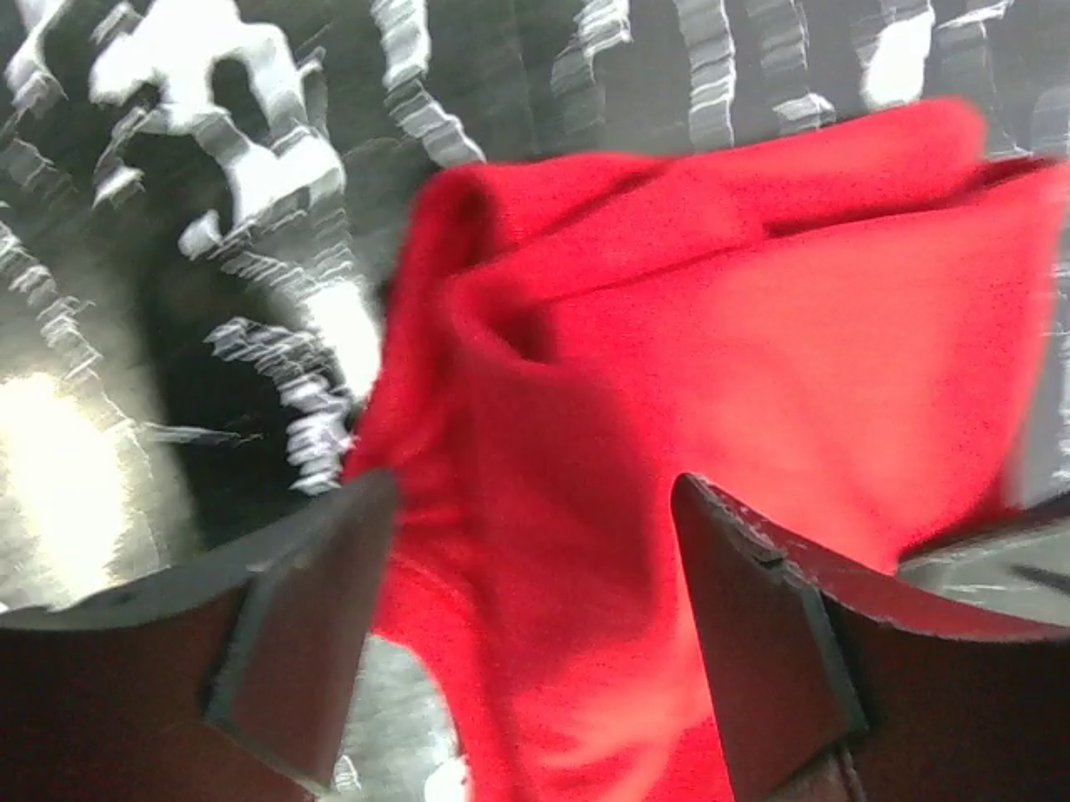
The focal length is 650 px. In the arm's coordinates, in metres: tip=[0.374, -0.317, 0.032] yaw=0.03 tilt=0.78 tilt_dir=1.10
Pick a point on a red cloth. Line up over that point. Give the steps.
Red cloth: at (799, 318)
Where the gripper would land: (529, 491)
Error right in the picture ~ 0.078 m
Error up in the picture ~ 0.039 m
Picture right, in the arm's axes = (cos(yaw), sin(yaw)) = (cos(0.03), sin(0.03)) = (1.000, 0.030)
Picture up, in the arm's axes = (-sin(yaw), cos(yaw)) = (-0.030, 1.000)
Move = error right * picture right + error up * picture up = 0.078 * (1.000, 0.030) + 0.039 * (-0.030, 1.000) = (0.077, 0.041) m
Target = tip + move = (0.374, -0.317) + (0.077, 0.041) = (0.451, -0.276) m
Length of the move = sqrt(0.077**2 + 0.041**2) = 0.087 m
Lined up to begin with (within 0.02 m)? 0.087 >= 0.02, so no
